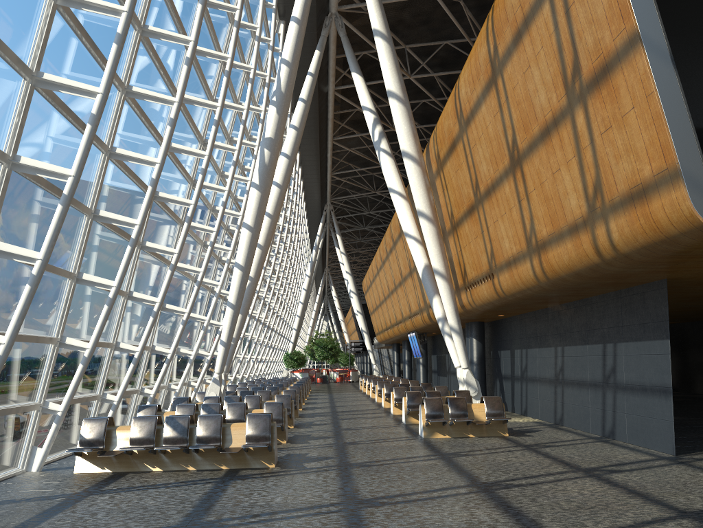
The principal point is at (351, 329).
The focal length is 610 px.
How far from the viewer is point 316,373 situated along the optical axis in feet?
163

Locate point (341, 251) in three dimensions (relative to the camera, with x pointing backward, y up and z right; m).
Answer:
(-49.31, 6.33, -0.81)

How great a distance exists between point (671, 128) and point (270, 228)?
14519mm

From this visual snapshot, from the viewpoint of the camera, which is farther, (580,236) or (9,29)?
(580,236)

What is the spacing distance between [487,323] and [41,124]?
54.5 ft

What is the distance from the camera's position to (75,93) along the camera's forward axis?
7.72 meters

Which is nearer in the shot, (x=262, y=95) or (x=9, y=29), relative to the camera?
(x=9, y=29)

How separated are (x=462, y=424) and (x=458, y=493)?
5.82 meters

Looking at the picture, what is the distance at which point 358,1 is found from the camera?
81.7 ft

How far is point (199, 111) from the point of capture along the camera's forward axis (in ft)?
49.9

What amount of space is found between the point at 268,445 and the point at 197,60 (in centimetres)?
930

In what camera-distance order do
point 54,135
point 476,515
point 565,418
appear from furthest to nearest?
point 565,418, point 54,135, point 476,515

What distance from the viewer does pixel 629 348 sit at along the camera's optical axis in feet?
38.5

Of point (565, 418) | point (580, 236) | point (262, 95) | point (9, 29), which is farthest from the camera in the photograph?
point (262, 95)

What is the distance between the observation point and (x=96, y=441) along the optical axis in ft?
32.4

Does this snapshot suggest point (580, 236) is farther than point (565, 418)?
No

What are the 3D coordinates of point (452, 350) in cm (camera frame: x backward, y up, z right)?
(-1910, -67, 317)

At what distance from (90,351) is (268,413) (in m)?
3.16

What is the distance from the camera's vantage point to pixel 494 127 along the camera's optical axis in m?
11.8

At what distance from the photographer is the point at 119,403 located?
12811 mm

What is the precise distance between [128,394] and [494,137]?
10.1m

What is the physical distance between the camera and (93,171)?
1013 centimetres

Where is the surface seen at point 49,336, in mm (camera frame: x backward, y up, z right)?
(-9951, -110, -4972)
